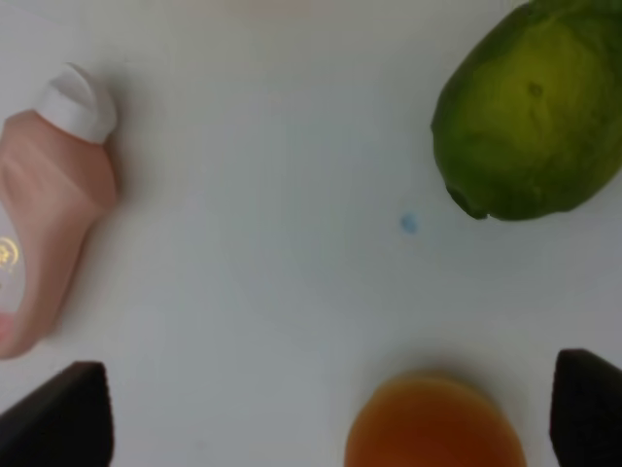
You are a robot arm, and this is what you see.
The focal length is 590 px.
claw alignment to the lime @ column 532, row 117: Right 6.7 cm, up 3.6 cm
